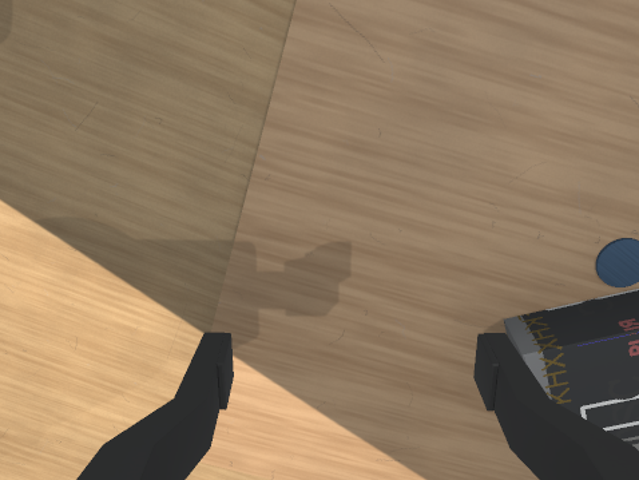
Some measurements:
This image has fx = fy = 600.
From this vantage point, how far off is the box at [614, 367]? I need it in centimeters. 25.8 centimeters
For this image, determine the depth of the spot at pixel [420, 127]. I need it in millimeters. 251 millimeters
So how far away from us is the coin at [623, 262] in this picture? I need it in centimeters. 27.1 centimeters
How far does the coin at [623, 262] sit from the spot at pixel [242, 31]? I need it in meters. 0.194 meters
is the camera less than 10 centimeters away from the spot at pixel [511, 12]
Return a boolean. False
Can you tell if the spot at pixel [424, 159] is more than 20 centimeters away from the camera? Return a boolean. True
